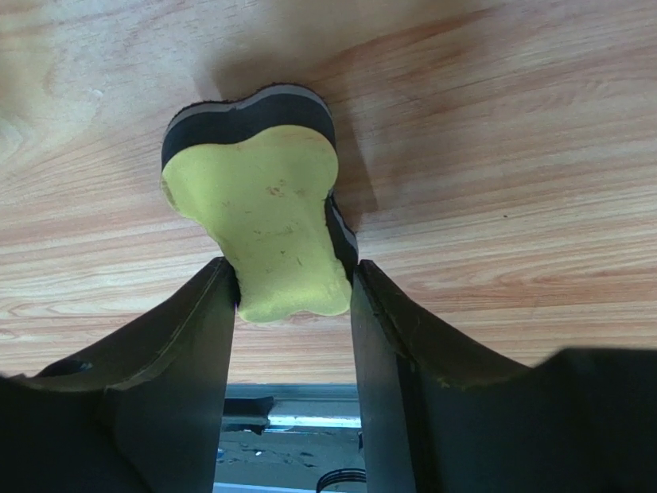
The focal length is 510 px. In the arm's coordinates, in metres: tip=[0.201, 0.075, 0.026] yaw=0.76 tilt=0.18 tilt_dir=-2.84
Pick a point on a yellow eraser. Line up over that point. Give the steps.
Yellow eraser: pixel (261, 189)
Going straight down, the gripper lands at: (288, 264)
Error right in the image ≈ -0.003 m
Error up in the image ≈ 0.042 m
Image right, in the arm's axes = (cos(yaw), sin(yaw)) = (cos(0.76), sin(0.76)) = (0.725, 0.689)
Image up, in the arm's axes = (-sin(yaw), cos(yaw)) = (-0.689, 0.725)
Move = error right × image right + error up × image up = -0.003 × (0.725, 0.689) + 0.042 × (-0.689, 0.725) = (-0.031, 0.028) m
Target = tip + move = (0.201, 0.075) + (-0.031, 0.028) = (0.170, 0.103) m
Length of the move = √((-0.031)² + 0.028²) = 0.042 m
Lined up to begin with (within 0.02 m)? 0.042 ≥ 0.02, so no
